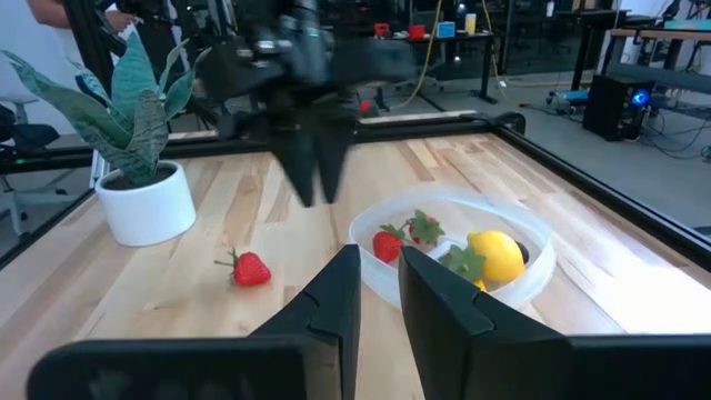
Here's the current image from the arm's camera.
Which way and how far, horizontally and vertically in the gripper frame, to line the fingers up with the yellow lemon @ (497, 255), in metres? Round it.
Right by 0.11 m and down by 0.10 m.
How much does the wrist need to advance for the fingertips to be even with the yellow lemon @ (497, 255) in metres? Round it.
Around 0.18 m.
